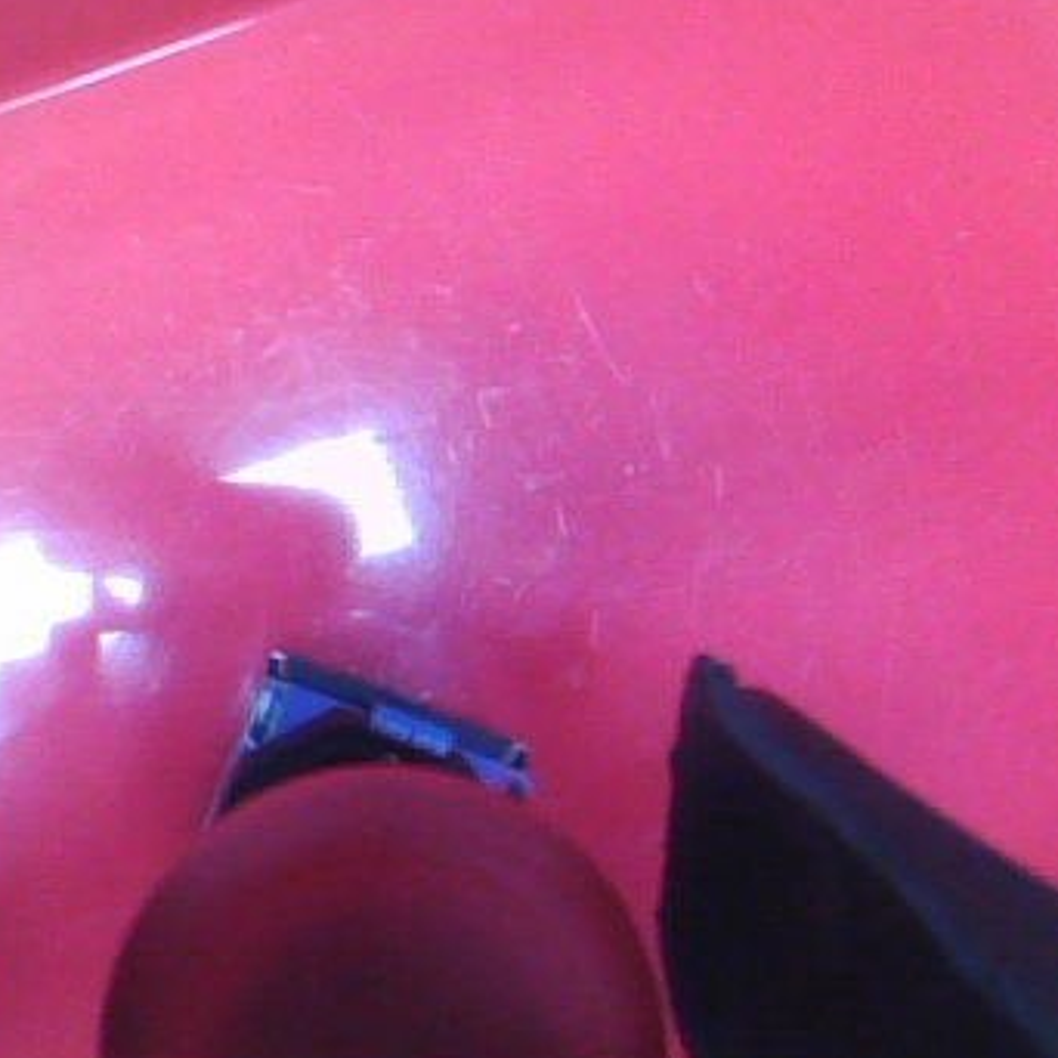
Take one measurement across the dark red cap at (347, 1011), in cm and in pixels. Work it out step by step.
Physical span ≈ 3.8 cm
Edge pixels: (106, 1011), (660, 1011)
Apparent span = 660 - 106 = 554 px
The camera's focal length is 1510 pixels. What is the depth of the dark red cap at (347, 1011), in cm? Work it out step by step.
Distance = focal length * physical span / apparent span = 1510 * 3.8 / 554 = 10.4 cm
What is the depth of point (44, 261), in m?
0.180
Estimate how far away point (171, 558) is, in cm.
17.9
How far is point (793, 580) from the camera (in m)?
0.183
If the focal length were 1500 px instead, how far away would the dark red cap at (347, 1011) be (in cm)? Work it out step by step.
Distance = focal length * physical span / apparent span = 1500 * 3.8 / 554 = 10.3 cm
